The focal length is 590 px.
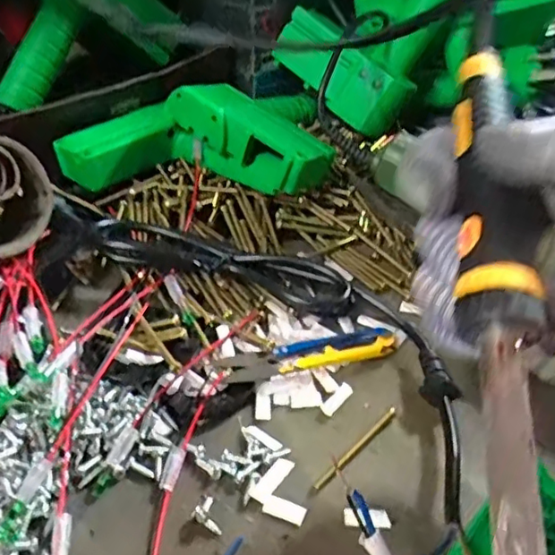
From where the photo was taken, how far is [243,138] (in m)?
0.384

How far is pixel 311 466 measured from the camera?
0.271 metres

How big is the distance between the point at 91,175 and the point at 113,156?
1.9 cm

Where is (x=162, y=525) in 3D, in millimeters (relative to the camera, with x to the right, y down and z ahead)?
(-48, 104, 248)

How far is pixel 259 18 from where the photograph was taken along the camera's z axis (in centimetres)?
47.5

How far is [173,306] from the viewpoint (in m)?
0.336

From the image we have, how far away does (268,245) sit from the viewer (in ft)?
1.266

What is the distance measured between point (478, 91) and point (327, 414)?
0.164 metres

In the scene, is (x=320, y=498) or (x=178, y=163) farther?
(x=178, y=163)

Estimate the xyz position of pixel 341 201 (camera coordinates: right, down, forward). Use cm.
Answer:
(4.5, -5.3, 41.3)

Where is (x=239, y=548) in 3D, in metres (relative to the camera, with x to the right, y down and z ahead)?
(-0.016, 0.111, 0.242)

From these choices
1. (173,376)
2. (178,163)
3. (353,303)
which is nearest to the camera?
(173,376)

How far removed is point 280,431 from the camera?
0.286 meters

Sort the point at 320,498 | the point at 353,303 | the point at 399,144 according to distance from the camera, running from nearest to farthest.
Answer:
the point at 320,498
the point at 353,303
the point at 399,144

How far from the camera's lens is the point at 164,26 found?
498mm

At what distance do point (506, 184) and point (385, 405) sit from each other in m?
0.144

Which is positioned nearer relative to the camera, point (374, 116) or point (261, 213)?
point (261, 213)

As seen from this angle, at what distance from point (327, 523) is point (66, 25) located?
0.420 m

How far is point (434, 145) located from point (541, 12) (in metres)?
0.342

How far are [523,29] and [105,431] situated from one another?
1.526ft

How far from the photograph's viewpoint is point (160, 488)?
0.846 feet

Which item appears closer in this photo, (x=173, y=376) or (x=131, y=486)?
(x=131, y=486)

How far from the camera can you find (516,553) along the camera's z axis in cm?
13.7
